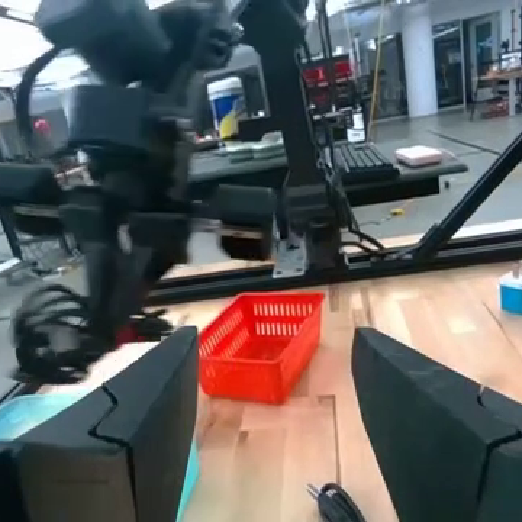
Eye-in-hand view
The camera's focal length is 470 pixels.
Operator: Estimate the left/right move needed to align the gripper with the teal bin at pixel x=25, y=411.
Robot: left by 8.3 inches
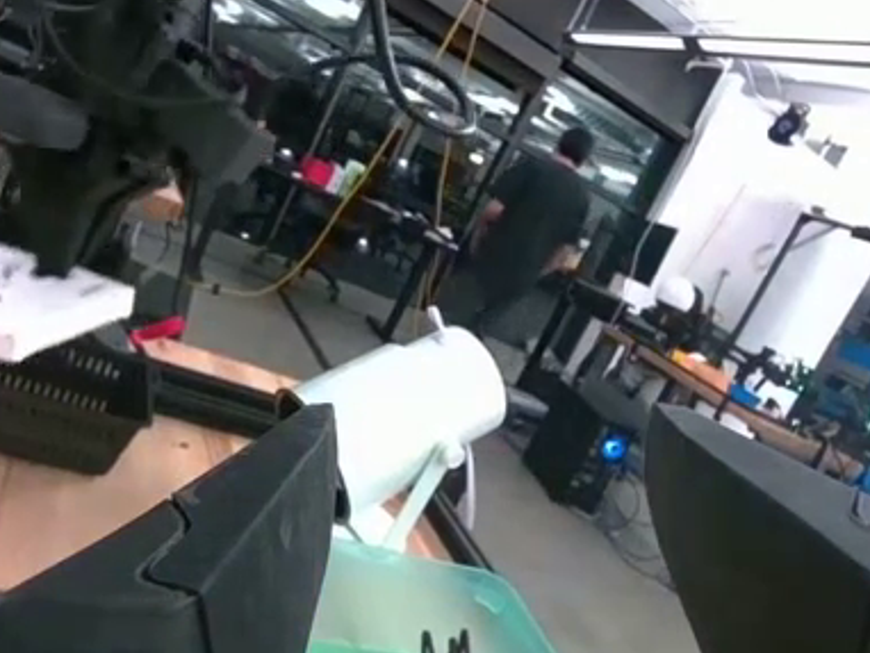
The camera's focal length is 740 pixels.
Operator: Estimate the left/right move needed to align the gripper with the black basket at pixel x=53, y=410.
Robot: left by 10.0 inches
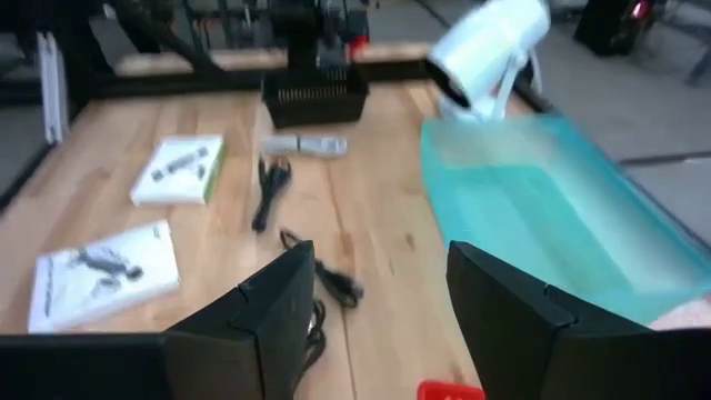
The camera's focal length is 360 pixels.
Operator: Estimate the left/right move needed to align the gripper with the teal bin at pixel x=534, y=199.
Robot: right by 8.0 inches
